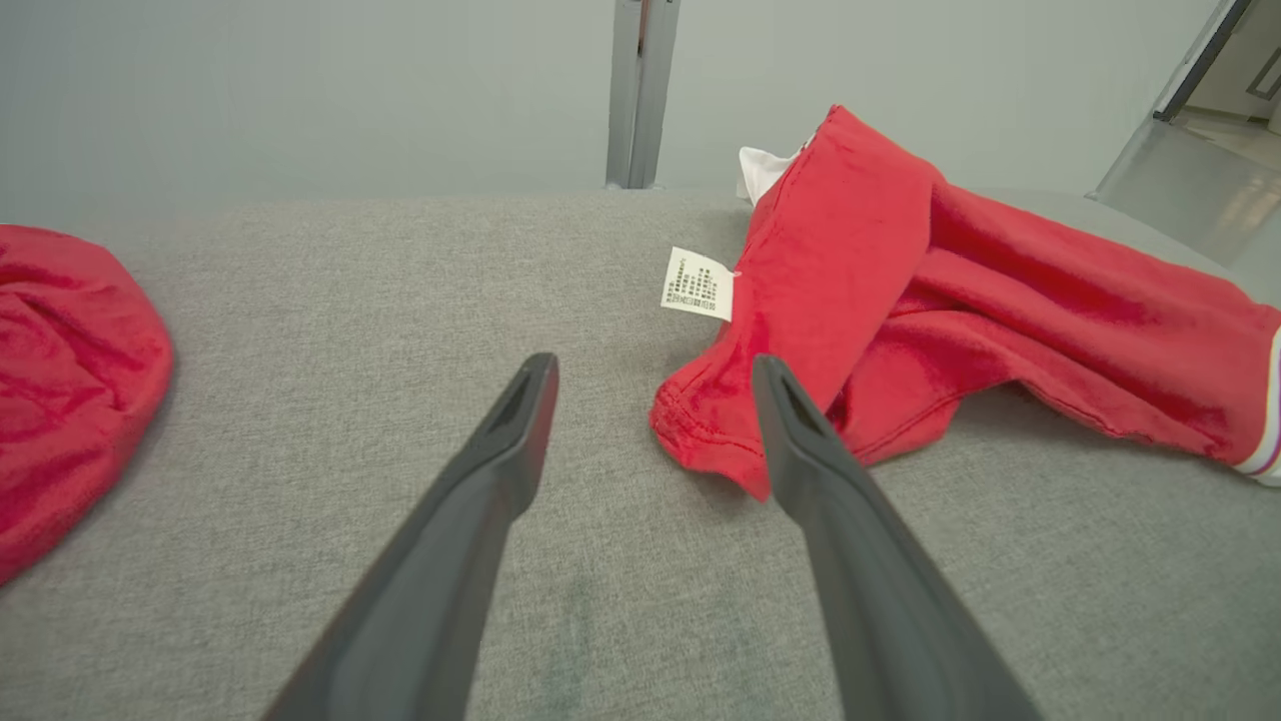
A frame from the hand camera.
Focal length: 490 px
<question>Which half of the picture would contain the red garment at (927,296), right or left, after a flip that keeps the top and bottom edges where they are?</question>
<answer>left</answer>
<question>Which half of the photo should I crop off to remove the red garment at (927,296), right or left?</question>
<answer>right</answer>
